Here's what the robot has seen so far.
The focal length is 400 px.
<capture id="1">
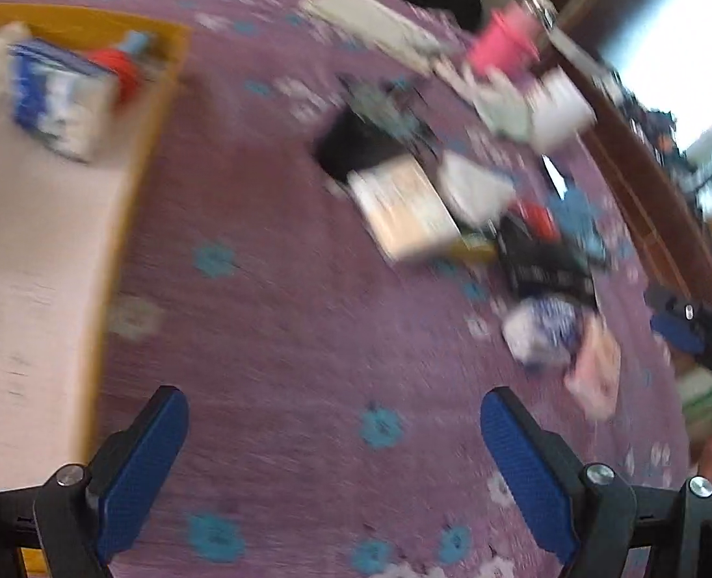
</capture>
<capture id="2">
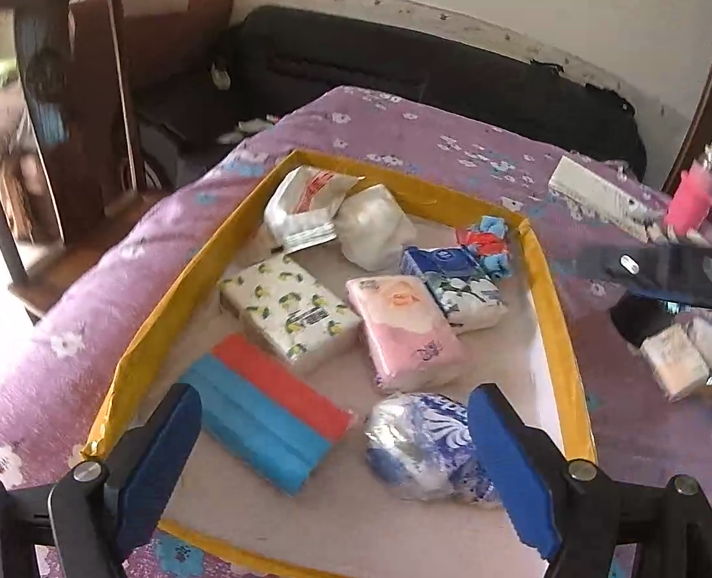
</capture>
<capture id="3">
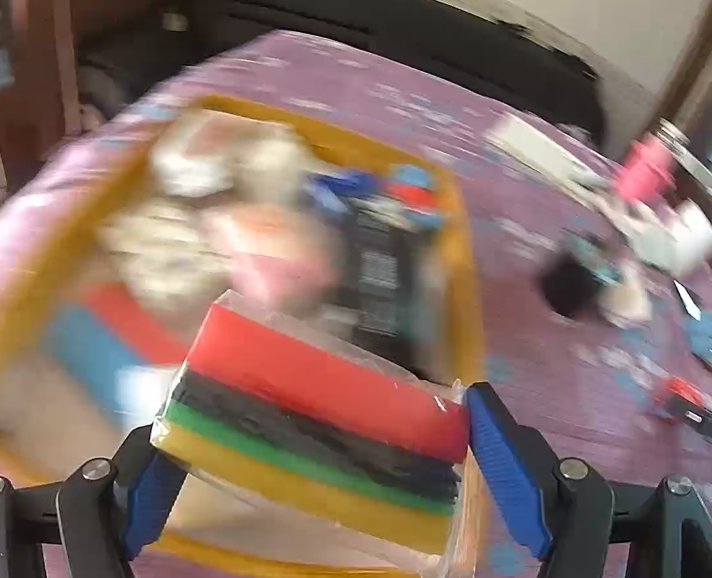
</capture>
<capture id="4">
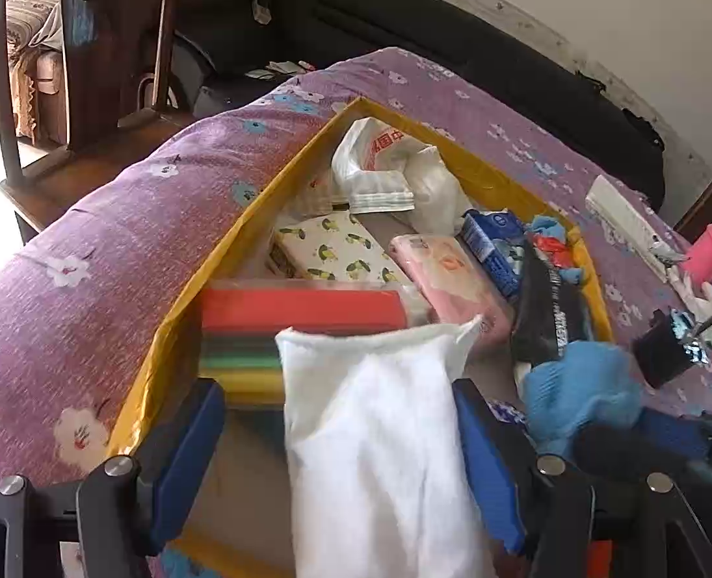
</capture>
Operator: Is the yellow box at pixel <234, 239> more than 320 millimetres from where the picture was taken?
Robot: No.
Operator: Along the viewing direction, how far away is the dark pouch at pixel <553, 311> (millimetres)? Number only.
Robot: 208
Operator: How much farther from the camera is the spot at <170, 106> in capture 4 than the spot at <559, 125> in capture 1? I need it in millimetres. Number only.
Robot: 286
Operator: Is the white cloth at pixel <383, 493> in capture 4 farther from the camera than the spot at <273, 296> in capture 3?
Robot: No.
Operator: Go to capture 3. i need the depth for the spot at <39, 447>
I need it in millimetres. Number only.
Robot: 128
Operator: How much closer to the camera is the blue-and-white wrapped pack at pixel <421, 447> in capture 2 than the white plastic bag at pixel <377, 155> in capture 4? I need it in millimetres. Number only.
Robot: 84
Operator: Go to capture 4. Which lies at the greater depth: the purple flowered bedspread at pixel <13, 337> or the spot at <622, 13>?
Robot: spot at <622, 13>
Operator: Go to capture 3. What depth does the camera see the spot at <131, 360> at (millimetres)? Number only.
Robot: 163
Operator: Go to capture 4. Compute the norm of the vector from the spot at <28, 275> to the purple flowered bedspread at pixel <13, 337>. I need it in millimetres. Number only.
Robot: 34
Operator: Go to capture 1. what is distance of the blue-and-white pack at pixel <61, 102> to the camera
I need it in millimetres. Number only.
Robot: 143
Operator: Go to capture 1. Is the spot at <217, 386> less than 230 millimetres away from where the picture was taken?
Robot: Yes.
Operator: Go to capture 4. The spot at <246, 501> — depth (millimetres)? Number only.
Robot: 125
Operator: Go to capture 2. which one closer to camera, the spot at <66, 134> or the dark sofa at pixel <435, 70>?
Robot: spot at <66, 134>
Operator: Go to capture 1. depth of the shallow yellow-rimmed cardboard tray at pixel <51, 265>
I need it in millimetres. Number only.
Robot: 142
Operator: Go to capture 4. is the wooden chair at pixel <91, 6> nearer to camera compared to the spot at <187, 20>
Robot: Yes.
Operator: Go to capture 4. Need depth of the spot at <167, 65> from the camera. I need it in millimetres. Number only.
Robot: 656
